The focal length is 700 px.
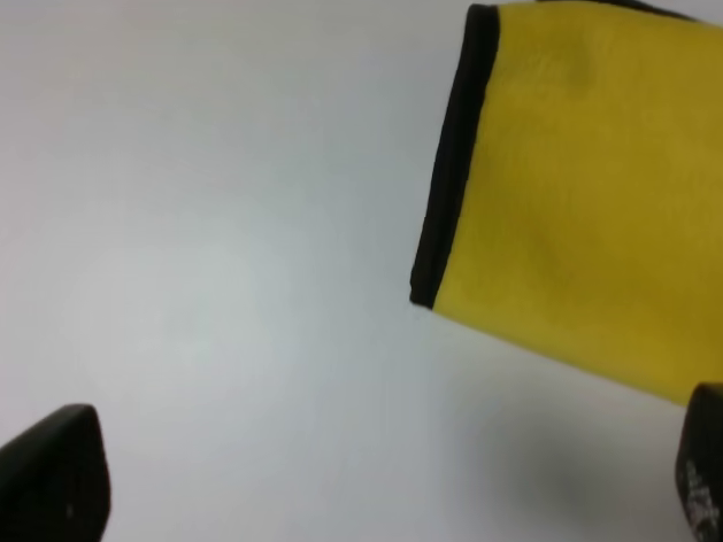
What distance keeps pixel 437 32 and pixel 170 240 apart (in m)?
0.143

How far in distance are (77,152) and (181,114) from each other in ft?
0.167

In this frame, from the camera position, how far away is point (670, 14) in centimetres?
26.8

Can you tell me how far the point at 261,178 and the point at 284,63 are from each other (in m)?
0.053

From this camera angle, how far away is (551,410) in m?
0.257

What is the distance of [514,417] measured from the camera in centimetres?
25.9

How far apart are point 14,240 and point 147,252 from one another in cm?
6.4

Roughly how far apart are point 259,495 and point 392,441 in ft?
0.183

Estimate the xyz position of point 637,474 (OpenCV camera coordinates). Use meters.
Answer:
(0.096, 0.071, 0.247)

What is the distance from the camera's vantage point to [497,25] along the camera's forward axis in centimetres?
26.9

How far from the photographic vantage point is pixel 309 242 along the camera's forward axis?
0.288 m

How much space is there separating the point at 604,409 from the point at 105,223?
0.218 meters

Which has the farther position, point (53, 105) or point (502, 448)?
point (53, 105)

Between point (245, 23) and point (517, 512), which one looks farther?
point (245, 23)

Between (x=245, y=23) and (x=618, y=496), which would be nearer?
(x=618, y=496)

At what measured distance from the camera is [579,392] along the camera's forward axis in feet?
0.843

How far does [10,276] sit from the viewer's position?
1.017 feet

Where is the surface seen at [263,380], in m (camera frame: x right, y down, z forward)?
(-0.039, 0.044, 0.279)

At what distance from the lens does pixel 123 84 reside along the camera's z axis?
32.0cm

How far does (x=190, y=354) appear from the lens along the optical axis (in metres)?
0.287

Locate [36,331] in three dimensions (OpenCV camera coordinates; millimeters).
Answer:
(-140, 26, 302)
